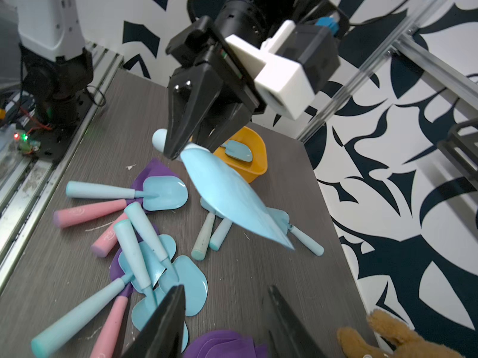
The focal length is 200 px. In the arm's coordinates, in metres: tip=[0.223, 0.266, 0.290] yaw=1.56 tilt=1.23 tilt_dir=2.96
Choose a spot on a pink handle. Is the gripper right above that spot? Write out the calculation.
Pink handle: at (88, 212)
Spot straight below the gripper: (139, 344)
Gap right in the picture ≈ -0.127 m
Gap up in the picture ≈ 0.151 m
Picture right, in the arm's axes = (cos(yaw), sin(yaw)) = (cos(1.56), sin(1.56)) = (0.011, 1.000)
Picture up, in the arm's axes = (-sin(yaw), cos(yaw)) = (-1.000, 0.011)
Move = gap right × picture right + gap up × picture up = -0.127 × (0.011, 1.000) + 0.151 × (-1.000, 0.011) = (-0.152, -0.125) m
Target = tip + move = (0.223, 0.266) + (-0.152, -0.125) = (0.071, 0.141) m
Length of the move = √((-0.152)² + (-0.125)²) = 0.197 m
Lined up (within 0.02 m)? 0.197 ≥ 0.02, so no
